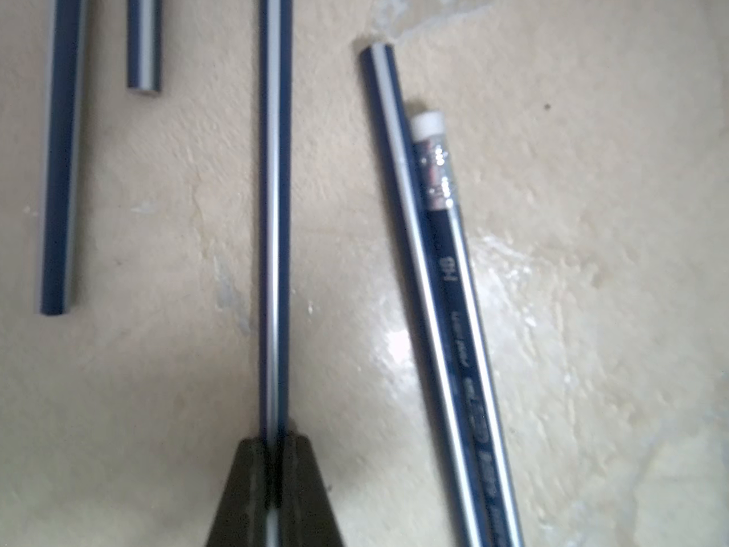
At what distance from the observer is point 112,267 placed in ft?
0.24

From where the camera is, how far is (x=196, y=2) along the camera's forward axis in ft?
0.22

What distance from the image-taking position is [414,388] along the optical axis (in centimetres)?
9.3

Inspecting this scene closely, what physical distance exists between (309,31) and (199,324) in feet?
0.20

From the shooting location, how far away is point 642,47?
3.53 inches

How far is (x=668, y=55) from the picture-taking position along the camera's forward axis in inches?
3.59

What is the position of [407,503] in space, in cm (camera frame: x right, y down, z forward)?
(0.9, 5.1, 9.9)

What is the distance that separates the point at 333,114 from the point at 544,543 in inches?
4.27

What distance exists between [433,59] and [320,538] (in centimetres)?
8.6

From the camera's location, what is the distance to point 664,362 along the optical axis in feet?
0.35

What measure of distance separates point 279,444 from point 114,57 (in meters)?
0.08

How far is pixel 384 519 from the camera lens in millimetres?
99

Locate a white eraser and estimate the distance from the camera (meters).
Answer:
(428, 124), 0.082 meters

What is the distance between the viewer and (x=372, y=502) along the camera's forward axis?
9.7 centimetres

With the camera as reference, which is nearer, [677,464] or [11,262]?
[11,262]

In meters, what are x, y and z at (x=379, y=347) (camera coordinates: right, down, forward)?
(0.002, 0.015, 0.089)

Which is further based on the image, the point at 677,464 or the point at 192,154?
the point at 677,464
